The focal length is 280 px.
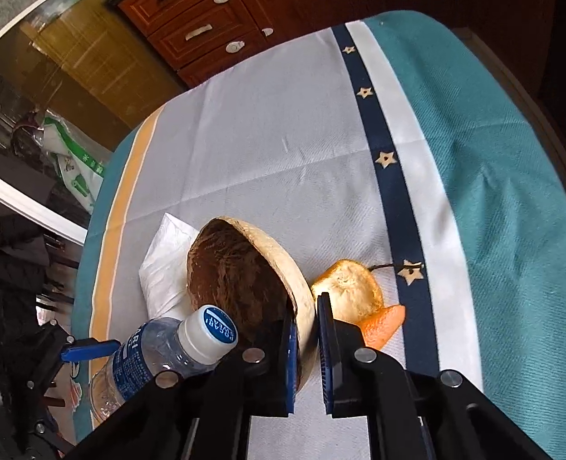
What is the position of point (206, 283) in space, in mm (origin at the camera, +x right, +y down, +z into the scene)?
(-50, 34, 174)

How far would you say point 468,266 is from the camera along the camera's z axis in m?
0.145

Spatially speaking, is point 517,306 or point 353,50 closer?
point 517,306

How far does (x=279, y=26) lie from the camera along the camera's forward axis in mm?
862

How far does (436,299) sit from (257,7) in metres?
1.083

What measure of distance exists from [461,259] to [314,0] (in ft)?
3.398

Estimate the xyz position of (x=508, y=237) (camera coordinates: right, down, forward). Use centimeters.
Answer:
(14.3, 0.5, 13.7)

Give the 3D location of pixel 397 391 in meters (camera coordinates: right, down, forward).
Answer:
(0.028, 0.041, 0.058)

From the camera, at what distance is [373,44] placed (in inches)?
10.53

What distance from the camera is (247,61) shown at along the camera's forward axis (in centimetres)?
36.4

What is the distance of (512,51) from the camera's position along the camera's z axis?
0.514 m

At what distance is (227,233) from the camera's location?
0.510ft

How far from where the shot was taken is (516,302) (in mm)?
121

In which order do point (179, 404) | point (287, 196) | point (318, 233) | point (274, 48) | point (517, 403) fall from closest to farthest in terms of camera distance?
point (179, 404), point (517, 403), point (318, 233), point (287, 196), point (274, 48)

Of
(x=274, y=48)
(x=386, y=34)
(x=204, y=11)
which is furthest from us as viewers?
(x=204, y=11)

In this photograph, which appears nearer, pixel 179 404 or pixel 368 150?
pixel 179 404

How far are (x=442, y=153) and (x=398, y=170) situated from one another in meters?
0.038

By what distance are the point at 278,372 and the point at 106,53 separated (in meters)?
1.206

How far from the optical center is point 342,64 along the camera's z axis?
10.73 inches

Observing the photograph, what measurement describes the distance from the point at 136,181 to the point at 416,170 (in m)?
0.355

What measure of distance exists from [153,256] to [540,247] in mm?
313

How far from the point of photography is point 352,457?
5.05 inches

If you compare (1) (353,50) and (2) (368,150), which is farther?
(1) (353,50)
